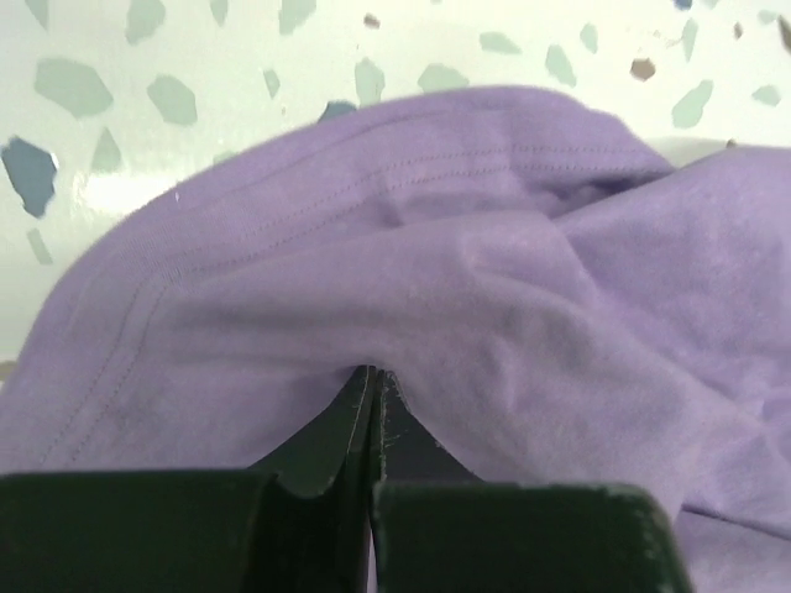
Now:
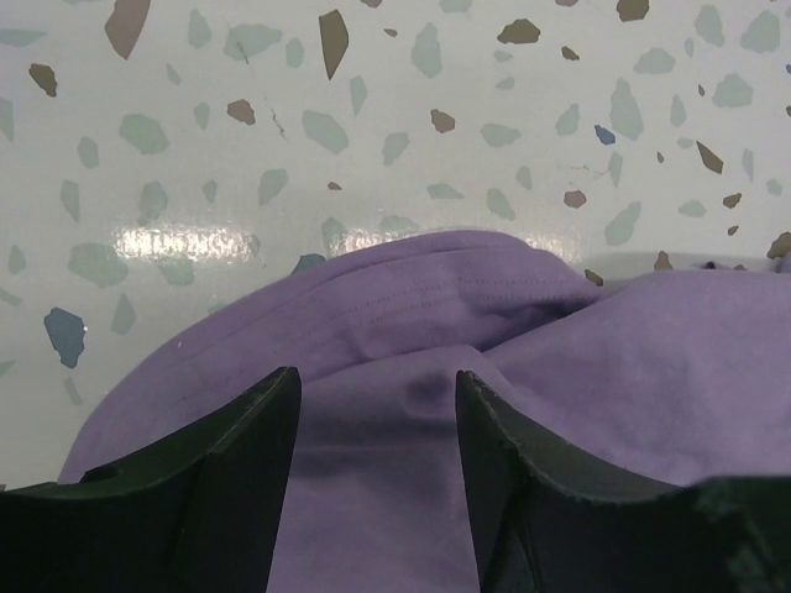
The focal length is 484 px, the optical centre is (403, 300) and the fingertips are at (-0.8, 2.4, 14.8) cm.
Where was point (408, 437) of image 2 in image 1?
[453, 314]
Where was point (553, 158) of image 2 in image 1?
[622, 18]
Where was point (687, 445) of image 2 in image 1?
[769, 340]
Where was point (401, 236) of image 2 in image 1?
[448, 89]
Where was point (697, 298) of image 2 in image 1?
[790, 173]
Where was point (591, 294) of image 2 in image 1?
[666, 168]
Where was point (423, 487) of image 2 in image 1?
[474, 372]
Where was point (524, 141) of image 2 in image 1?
out of view
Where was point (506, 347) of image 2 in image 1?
[575, 215]
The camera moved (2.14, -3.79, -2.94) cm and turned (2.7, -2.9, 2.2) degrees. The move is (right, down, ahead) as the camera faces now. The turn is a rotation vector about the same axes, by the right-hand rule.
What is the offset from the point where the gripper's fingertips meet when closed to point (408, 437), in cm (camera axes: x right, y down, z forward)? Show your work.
In image 1: (453, 314)
Lens distortion: small
With the camera's turn undone = (453, 314) rotated by (-2.7, 2.9, -2.2) degrees = (479, 335)
Disparity in y = 335 - 437 = -102 px
Pixels from centre = 335 - 300 = 35 px
Depth = (focal length * move down - pixels from centre * move ahead) / disparity = (484 * (-3.79) - 35 * (-2.94)) / (-102) = (-1834.36 - (-102.9)) / (-102) = -1731.46 / (-102) = 17.0 cm
Right of the camera = (x - centre x) * depth / focal length = (408 - 403) * 17.0 / 484 = 0.2 cm
Down from the camera = (y - centre y) * depth / focal length = (437 - 300) * 17.0 / 484 = 4.8 cm
Offset = (right, down, depth) - fingertips = (0.2, 4.8, 17.0) - (-0.8, 2.4, 14.8) = (1.0, 2.4, 2.2) cm
Between the fingers? no
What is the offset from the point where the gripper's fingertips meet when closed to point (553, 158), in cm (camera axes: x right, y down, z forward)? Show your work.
In image 1: (622, 18)
Lens distortion: small
With the camera's turn undone = (622, 18) rotated by (-2.7, 2.9, -2.2) degrees = (635, 33)
Disparity in y = 33 - 158 = -125 px
Pixels from centre = 33 - 300 = -267 px
Depth = (focal length * move down - pixels from centre * move ahead) / disparity = (484 * (-3.79) - (-267) * (-2.94)) / (-125) = (-1834.36 - 784.98) / (-125) = -2619.34 / (-125) = 21.0 cm
Right of the camera = (x - centre x) * depth / focal length = (553 - 403) * 21.0 / 484 = 6.5 cm
Down from the camera = (y - centre y) * depth / focal length = (158 - 300) * 21.0 / 484 = -6.2 cm
Offset = (right, down, depth) - fingertips = (6.5, -6.2, 21.0) - (-0.8, 2.4, 14.8) = (7.3, -8.6, 6.2) cm
Between the fingers? no
